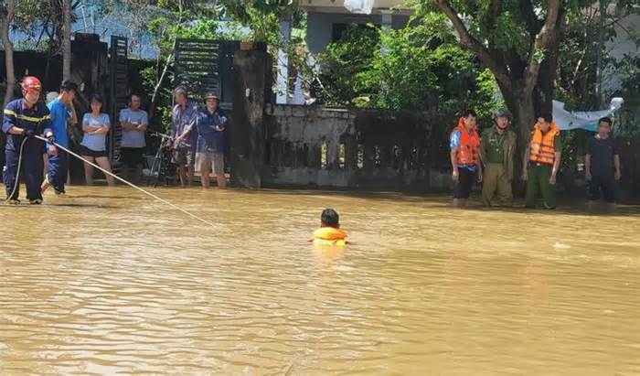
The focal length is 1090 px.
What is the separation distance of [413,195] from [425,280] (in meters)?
9.48

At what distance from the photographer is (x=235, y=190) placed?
17562 mm

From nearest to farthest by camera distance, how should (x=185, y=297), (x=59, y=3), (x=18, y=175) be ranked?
(x=185, y=297) < (x=18, y=175) < (x=59, y=3)

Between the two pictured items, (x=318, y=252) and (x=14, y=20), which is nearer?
(x=318, y=252)

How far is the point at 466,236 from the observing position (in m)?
11.5

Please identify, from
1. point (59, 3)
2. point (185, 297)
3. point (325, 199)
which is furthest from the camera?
point (59, 3)

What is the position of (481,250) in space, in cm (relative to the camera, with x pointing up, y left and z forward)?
(-59, -153, 1028)

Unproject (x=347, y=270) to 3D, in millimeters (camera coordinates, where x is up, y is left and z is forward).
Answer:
(-653, -221, 8633)

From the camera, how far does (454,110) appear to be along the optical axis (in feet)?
62.1

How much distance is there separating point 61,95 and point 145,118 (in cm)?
396

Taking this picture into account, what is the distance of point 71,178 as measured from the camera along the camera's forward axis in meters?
18.7

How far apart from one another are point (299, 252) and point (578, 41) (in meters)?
12.6

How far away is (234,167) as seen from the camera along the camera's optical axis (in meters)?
18.7

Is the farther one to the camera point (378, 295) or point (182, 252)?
point (182, 252)

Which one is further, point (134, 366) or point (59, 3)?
point (59, 3)

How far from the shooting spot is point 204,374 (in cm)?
515

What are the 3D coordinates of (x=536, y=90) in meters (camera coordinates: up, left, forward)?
(1.55, -3.43, 17.25)

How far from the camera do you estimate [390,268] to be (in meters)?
8.84

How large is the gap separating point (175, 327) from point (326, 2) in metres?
19.0

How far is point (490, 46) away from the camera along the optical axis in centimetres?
1675

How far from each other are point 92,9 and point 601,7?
1248 centimetres

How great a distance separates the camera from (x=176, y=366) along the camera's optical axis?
208 inches

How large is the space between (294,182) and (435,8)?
402cm
